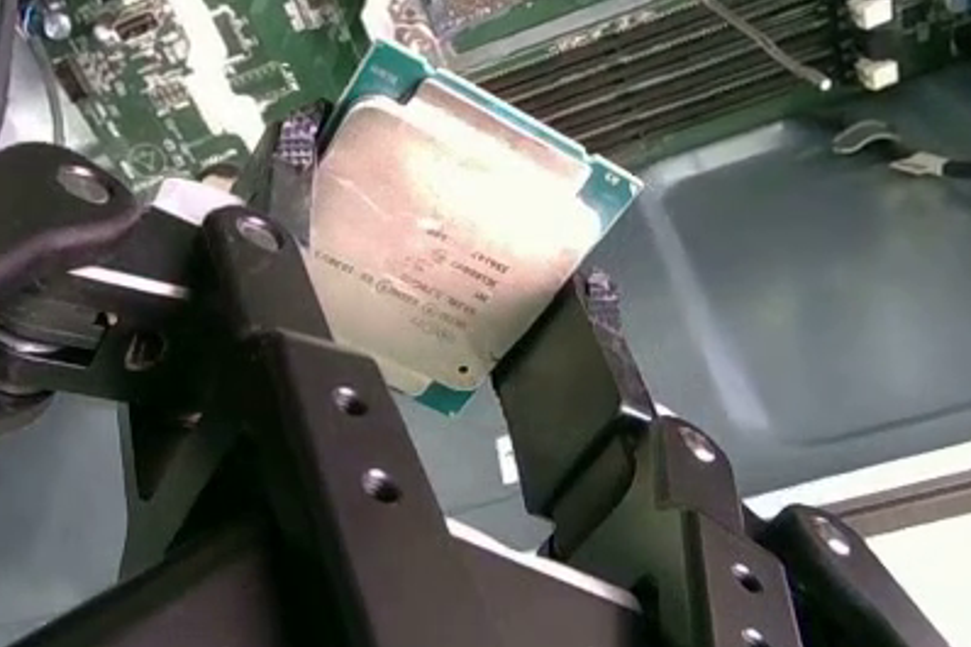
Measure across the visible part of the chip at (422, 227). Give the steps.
True size ≈ 4.3 cm
Edges: (316, 167), (549, 301)
Size in pixels = √((549 − 316)² + (301 − 167)²) = 269 px
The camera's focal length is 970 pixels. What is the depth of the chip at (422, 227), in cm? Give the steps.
Distance = focal length × true size / size in pixels = 970 × 4.3 / 269 = 15.5 cm
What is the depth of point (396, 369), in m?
0.161
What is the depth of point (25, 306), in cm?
10.1
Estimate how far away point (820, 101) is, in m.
0.299
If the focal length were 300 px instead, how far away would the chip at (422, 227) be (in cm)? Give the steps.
Distance = focal length × true size / size in pixels = 300 × 4.3 / 269 = 4.8 cm
